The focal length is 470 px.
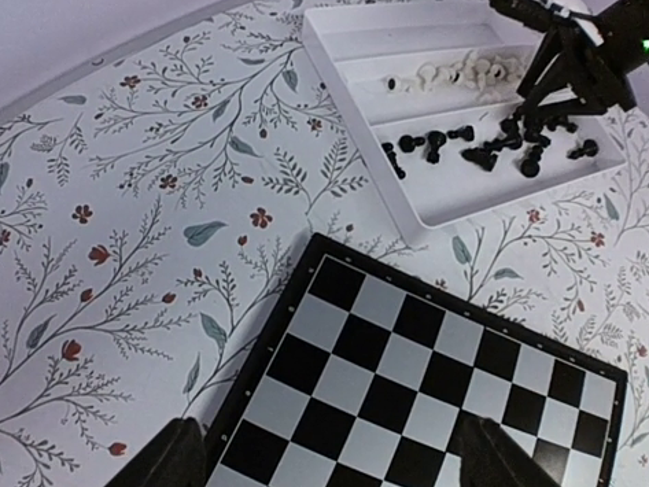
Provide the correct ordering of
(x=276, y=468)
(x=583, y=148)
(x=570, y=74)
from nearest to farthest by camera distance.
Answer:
(x=276, y=468), (x=570, y=74), (x=583, y=148)

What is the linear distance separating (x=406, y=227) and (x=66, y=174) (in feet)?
0.913

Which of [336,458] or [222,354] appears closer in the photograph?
[336,458]

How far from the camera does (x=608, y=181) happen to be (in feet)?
1.427

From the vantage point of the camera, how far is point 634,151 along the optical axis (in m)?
0.469

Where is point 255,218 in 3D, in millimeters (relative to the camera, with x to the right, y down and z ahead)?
(-52, -19, 353)

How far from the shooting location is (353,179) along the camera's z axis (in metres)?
0.383

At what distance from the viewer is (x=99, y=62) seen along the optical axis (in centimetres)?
41.3

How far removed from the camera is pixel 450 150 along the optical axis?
412 mm

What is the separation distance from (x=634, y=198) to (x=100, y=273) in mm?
518

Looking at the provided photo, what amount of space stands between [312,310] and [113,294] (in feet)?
0.462

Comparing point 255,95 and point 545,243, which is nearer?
point 545,243

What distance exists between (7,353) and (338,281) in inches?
9.57

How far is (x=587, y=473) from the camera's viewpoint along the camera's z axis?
0.911ft

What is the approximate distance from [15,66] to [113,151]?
15.2 centimetres

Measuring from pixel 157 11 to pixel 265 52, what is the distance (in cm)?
13.8

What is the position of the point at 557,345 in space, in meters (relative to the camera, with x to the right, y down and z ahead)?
(0.177, 0.080, 0.323)

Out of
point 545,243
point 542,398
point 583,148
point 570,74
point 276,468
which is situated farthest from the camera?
point 583,148

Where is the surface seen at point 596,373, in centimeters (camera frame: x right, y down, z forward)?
(21.1, 10.6, 31.6)

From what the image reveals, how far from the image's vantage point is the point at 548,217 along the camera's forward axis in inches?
15.64

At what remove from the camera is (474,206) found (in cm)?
38.8

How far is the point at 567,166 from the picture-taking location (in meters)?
0.430

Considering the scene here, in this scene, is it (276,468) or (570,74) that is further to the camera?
(570,74)
